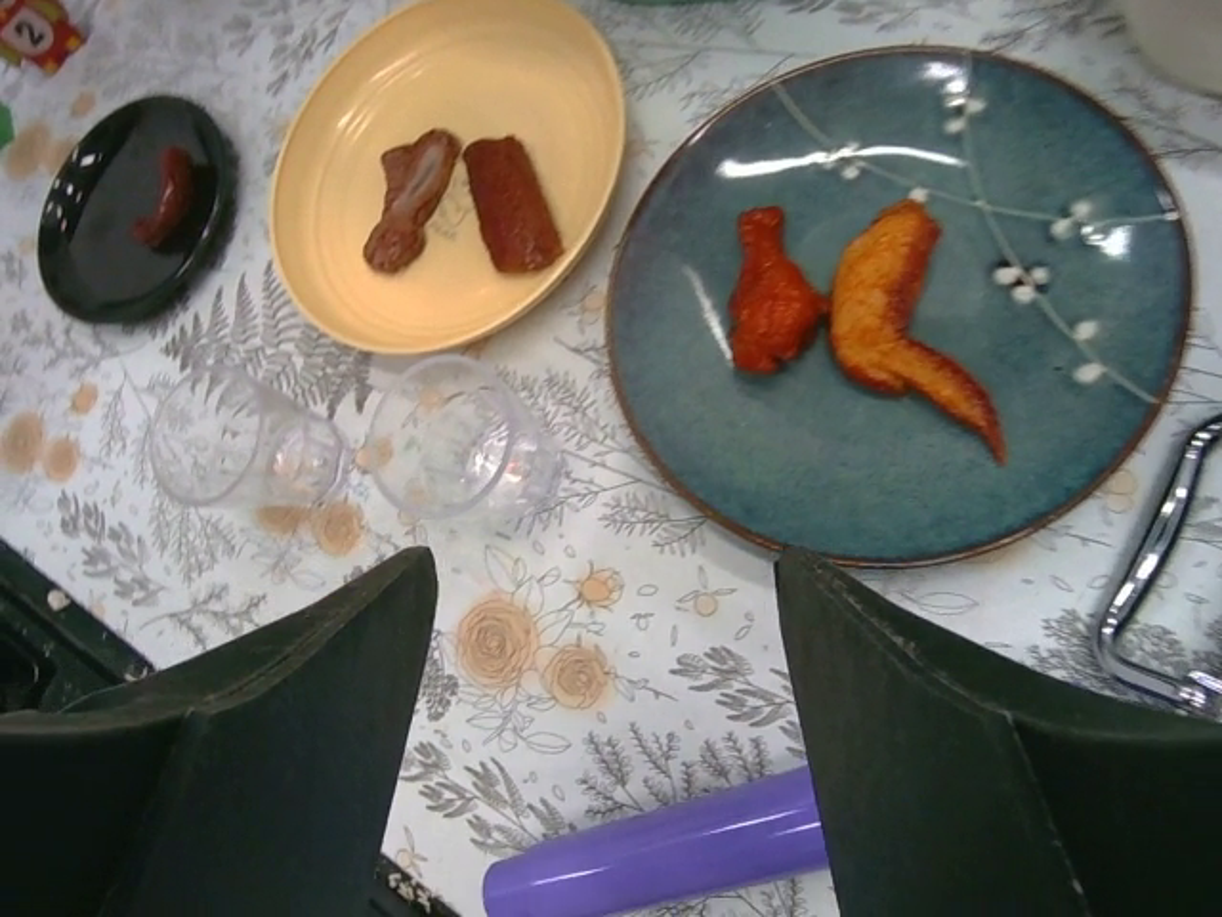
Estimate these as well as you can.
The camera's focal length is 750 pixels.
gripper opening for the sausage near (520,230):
3.3 cm
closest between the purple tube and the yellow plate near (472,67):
the purple tube
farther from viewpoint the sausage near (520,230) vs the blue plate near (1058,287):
the sausage
